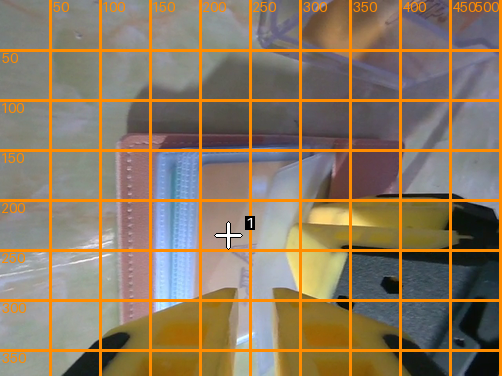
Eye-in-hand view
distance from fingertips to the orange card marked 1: 32mm
